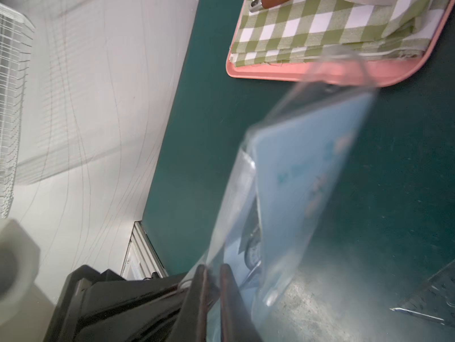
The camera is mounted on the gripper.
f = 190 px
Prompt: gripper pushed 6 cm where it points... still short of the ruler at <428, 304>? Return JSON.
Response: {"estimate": false}

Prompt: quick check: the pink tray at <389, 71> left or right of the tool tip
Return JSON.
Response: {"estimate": "right"}

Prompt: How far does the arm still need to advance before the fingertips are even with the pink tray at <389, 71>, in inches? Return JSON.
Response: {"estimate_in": 7.0}

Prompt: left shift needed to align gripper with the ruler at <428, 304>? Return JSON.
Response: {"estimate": false}

